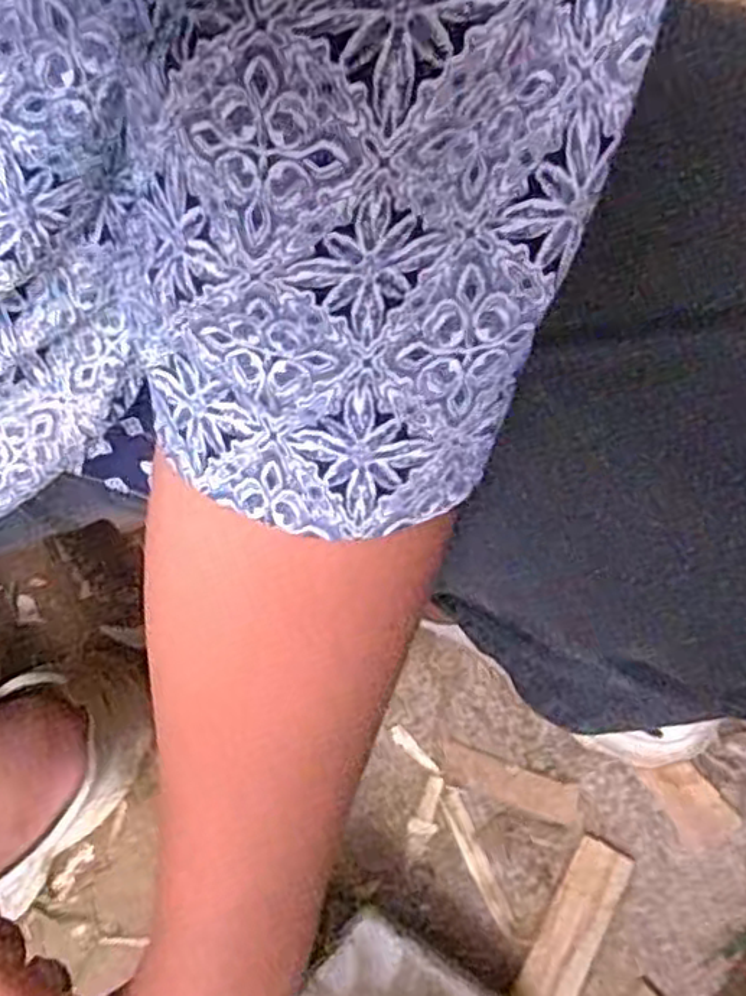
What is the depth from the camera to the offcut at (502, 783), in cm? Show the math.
Opposite edges: (442, 759), (580, 811)
Physical span parallel to the image plane ≈ 9.5 cm
Span in the image = √((580 − 442)² + (811 − 759)²) = 147 px
Focal length ≈ 920 px
Depth = focal length × physical span / span in the image = 920 × 9.5 / 147 = 59.5 cm
